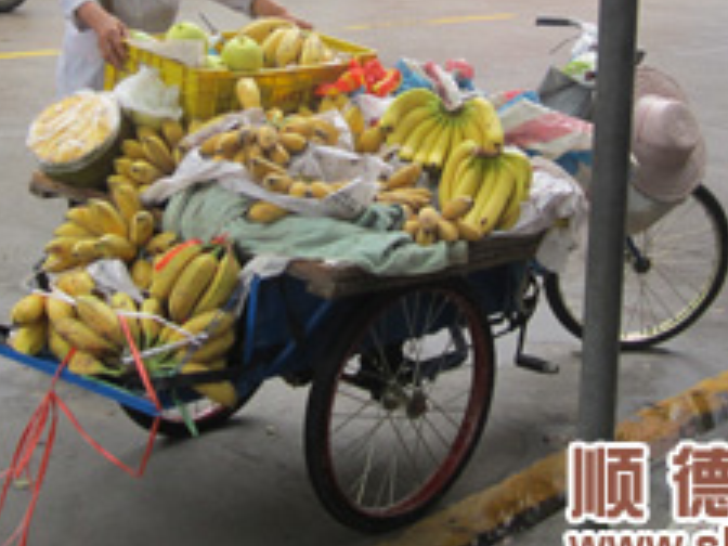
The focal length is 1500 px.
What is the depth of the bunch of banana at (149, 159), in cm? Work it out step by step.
Edge pixels: (117, 155), (182, 155)
True size ≈ 17.3 cm
Apparent size = 182 − 117 = 65 px
Distance from the camera = focal length × true size ÷ apparent size = 1500 × 17.3 ÷ 65 = 399.2 cm
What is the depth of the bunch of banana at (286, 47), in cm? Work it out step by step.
Edge pixels: (220, 51), (335, 48)
True size ≈ 33.2 cm
Apparent size = √((335 − 220)² + (51 − 48)²) = 115 px
Distance from the camera = focal length × true size ÷ apparent size = 1500 × 33.2 ÷ 115 = 433.0 cm
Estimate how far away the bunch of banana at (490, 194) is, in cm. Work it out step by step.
Edge pixels: (438, 187), (530, 187)
True size ≈ 24.1 cm
Apparent size = 530 − 438 = 92 px
Distance from the camera = focal length × true size ÷ apparent size = 1500 × 24.1 ÷ 92 = 392.9 cm
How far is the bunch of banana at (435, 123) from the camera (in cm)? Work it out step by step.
Edge pixels: (382, 124), (502, 139)
True size ≈ 32.8 cm
Apparent size = √((502 − 382)² + (139 − 124)²) = 121 px
Distance from the camera = focal length × true size ÷ apparent size = 1500 × 32.8 ÷ 121 = 406.6 cm
